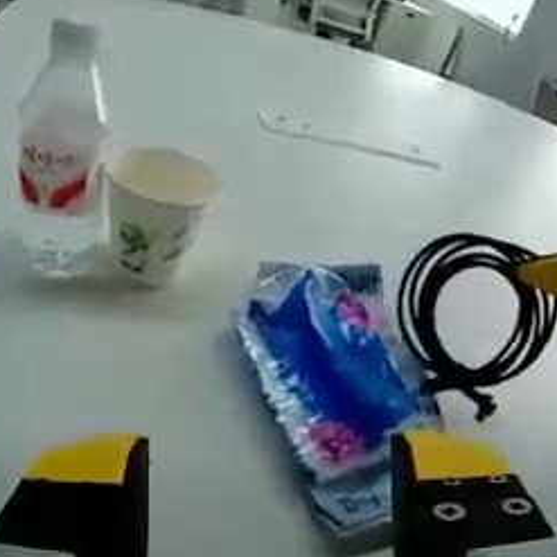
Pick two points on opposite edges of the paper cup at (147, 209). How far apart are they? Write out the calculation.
True size ≈ 9.0 cm
Edge pixels: (120, 267), (176, 149)
Size in pixels = sqrt((176 - 120)^2 + (267 - 149)^2) = 131 px
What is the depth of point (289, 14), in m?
3.416
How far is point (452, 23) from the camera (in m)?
3.486
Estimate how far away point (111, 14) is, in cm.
81.2
